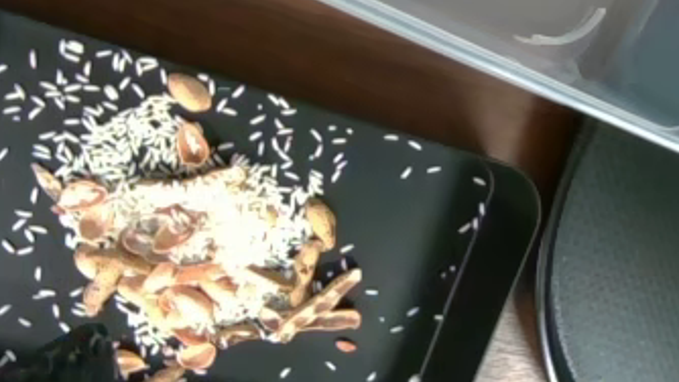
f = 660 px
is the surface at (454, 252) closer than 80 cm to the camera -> yes
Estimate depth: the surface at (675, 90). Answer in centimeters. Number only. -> 24.1
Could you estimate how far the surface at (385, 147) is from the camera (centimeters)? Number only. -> 31.8
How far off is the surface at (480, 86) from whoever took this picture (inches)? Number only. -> 12.4
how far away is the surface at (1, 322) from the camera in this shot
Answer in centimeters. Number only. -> 33.2
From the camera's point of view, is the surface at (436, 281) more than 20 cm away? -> yes
